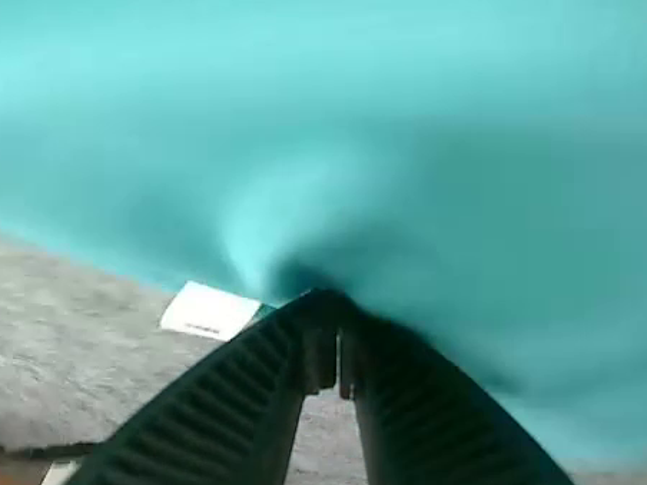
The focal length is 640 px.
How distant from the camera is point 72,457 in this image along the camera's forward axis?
27.0cm

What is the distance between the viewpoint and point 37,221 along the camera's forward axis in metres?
0.142

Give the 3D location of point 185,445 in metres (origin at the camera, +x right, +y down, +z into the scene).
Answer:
(-0.019, 0.028, 0.092)

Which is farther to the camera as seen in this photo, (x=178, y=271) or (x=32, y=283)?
(x=32, y=283)

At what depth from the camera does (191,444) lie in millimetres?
93

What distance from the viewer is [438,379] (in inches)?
4.17

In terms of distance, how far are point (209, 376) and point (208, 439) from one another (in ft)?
0.044

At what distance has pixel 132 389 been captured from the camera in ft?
0.674

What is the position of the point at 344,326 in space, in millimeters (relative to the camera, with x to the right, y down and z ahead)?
(4, 16, 123)

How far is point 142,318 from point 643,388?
12.0 centimetres

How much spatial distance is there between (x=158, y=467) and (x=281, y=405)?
2.1 centimetres

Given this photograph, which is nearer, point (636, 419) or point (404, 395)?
point (404, 395)

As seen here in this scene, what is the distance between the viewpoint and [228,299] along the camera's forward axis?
0.146 meters

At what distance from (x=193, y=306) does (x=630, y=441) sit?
111 mm

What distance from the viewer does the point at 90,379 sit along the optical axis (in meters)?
0.207

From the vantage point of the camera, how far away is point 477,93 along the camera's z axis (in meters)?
0.096

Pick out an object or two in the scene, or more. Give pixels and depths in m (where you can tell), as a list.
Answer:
- white label [206,312]: 0.154 m
- teal shirt [382,106]
